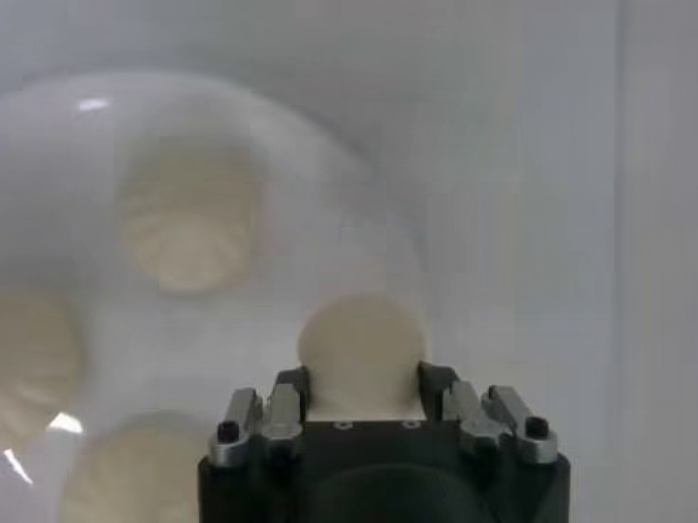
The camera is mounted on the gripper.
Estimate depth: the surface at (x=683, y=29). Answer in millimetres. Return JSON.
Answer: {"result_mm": 342}
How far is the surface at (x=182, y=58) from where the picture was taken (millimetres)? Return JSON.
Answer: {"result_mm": 301}
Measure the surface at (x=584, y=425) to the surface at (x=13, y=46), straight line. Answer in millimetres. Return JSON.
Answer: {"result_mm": 469}
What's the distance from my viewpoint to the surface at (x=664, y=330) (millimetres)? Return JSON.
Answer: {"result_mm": 336}
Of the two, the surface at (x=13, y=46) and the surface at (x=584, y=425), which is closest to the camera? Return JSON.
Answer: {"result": "surface at (x=13, y=46)"}
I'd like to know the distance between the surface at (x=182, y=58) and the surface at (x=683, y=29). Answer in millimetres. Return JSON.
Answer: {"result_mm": 353}
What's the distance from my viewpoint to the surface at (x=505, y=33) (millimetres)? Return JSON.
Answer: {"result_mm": 357}
